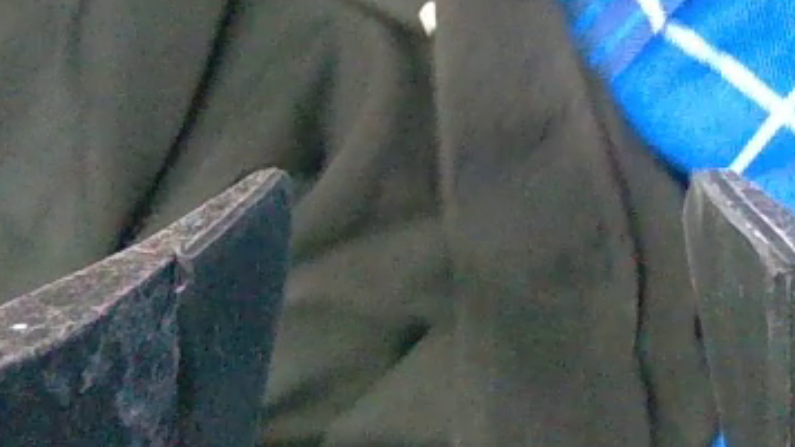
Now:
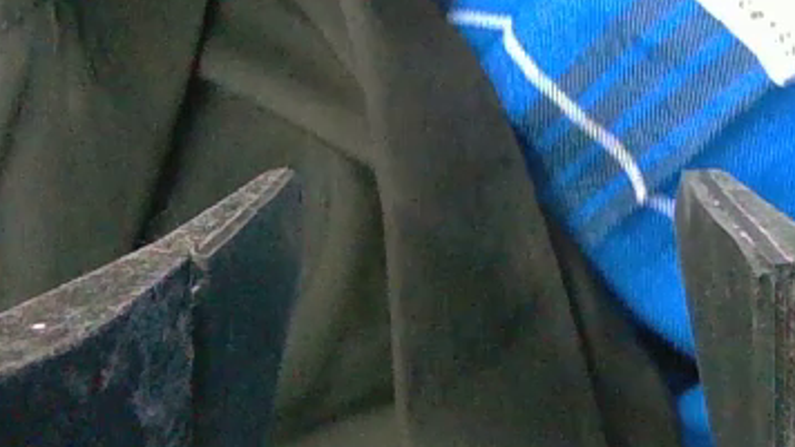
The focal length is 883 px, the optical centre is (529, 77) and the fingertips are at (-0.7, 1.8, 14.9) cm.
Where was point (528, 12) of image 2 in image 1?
out of view
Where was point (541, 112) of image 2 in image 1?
out of view
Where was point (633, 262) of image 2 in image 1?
[650, 92]
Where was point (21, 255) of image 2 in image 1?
[102, 82]
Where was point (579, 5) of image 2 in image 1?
out of view
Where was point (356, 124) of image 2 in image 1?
out of view
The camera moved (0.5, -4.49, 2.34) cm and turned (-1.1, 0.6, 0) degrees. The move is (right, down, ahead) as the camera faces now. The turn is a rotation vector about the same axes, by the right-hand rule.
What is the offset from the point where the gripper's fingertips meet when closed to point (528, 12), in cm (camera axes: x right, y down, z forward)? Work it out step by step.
Match in image 1: out of view, so can't triangulate
Estimated depth: about 20.3 cm
Right of the camera = (x - centre x) * depth / focal length = (528 - 529) * 20.3 / 883 = 0.0 cm
Down from the camera = (y - centre y) * depth / focal length = (12 - 77) * 20.3 / 883 = -1.5 cm
Offset = (right, down, depth) - fingertips = (0.0, -1.5, 20.3) - (-0.7, 1.8, 14.9) = (0.7, -3.3, 5.4) cm
Would the fingertips close on that exact spot? no
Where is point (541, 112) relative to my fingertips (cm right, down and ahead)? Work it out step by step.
Match in image 1: out of view, so can't triangulate
Estimated depth: about 20.3 cm
Right of the camera = (x - centre x) * depth / focal length = (541 - 529) * 20.3 / 883 = 0.3 cm
Down from the camera = (y - centre y) * depth / focal length = (112 - 77) * 20.3 / 883 = 0.8 cm
Offset = (right, down, depth) - fingertips = (0.3, 0.8, 20.3) - (-0.7, 1.8, 14.9) = (1.0, -1.0, 5.4) cm
Would the fingertips close on that exact spot? no
